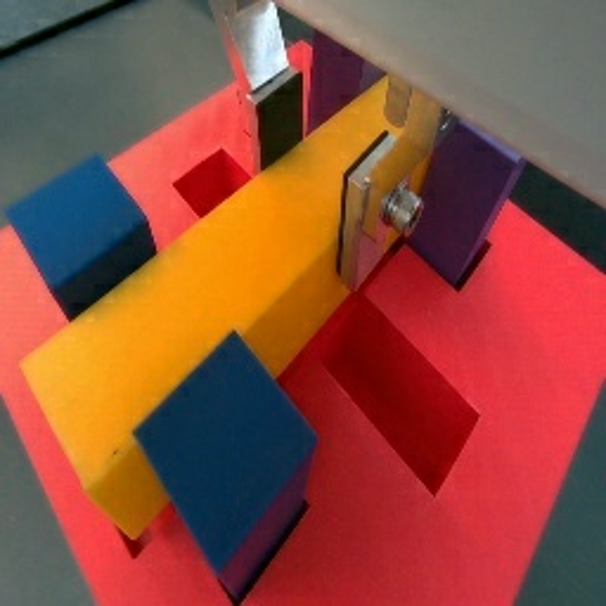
The scene depth at the point at [571, 379] is 156 mm.
The distance between the camera and the point at [17, 555] comes out to 163 mm.
The depth of the point at [249, 105] exceeds that of the point at [176, 368] by 29 mm.
Looking at the blue-purple posts located at [218, 462] and the point at [353, 138], the camera sits closer to the blue-purple posts located at [218, 462].
The scene depth at the point at [512, 375] is 156 mm.
The distance between the lens and the point at [235, 204] is 129 mm.
